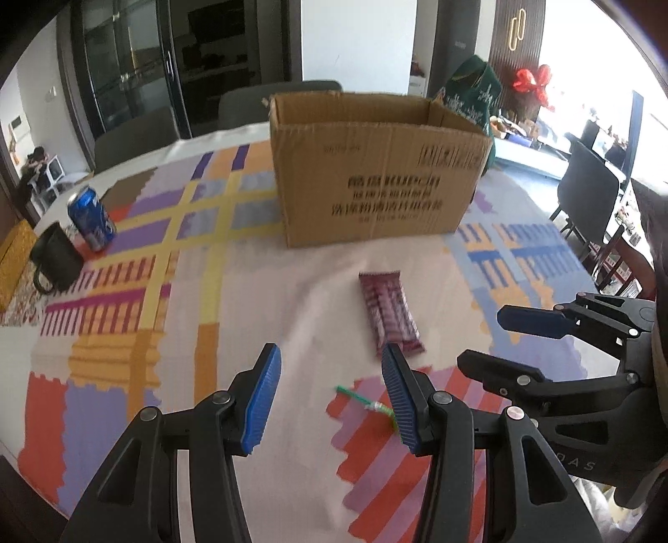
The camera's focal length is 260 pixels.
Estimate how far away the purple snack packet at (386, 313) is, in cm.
26.0
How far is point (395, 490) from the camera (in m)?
0.15
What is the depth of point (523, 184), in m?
1.87
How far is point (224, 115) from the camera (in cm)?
57.2
